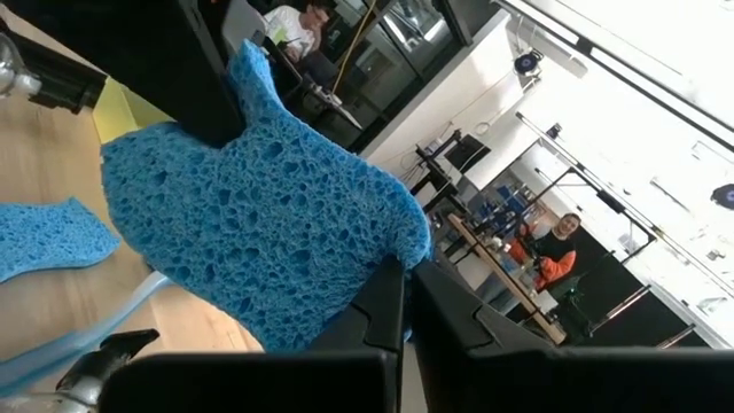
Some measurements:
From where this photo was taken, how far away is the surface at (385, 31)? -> Approximately 450cm.
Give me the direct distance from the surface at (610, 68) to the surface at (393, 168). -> Approximately 339cm.
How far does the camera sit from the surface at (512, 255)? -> Approximately 302cm.
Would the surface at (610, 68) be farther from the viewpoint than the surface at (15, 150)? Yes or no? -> Yes.
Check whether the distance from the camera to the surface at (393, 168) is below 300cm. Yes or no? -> No.
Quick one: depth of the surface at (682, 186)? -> Approximately 410cm.
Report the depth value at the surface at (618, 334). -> Approximately 395cm.
